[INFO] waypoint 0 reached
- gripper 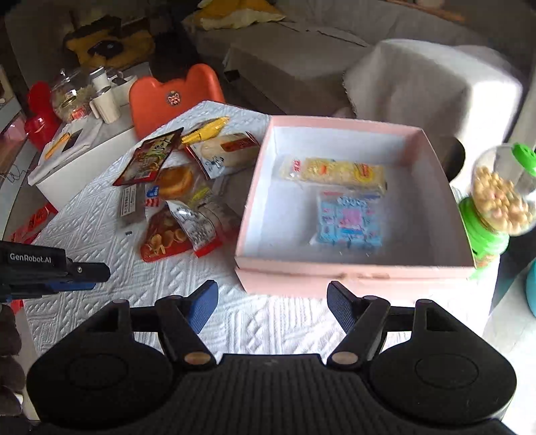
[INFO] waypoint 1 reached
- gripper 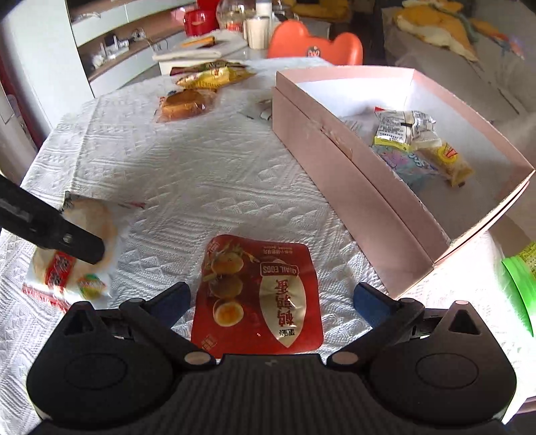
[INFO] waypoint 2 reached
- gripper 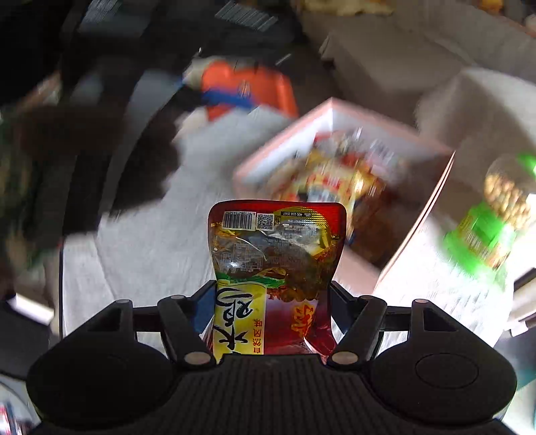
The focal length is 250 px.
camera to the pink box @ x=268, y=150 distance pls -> approximately 30.2 centimetres
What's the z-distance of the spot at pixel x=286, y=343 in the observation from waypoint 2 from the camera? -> approximately 11.0 centimetres
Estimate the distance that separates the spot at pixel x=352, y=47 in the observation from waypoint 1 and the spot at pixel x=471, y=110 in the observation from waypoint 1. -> approximately 41.6 centimetres
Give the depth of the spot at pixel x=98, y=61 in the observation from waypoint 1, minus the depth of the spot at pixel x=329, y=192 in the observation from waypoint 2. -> 110.5 centimetres
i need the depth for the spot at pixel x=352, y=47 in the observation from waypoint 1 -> approximately 47.2 centimetres
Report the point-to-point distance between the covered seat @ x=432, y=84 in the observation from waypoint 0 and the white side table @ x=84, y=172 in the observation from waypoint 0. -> approximately 107.5 centimetres
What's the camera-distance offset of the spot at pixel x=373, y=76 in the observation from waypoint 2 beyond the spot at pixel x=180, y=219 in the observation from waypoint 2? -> approximately 29.7 centimetres
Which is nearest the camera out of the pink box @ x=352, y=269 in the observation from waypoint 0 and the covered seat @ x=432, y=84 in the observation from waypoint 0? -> the pink box
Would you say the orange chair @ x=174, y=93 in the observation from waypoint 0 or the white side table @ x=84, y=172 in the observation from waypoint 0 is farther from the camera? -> the white side table
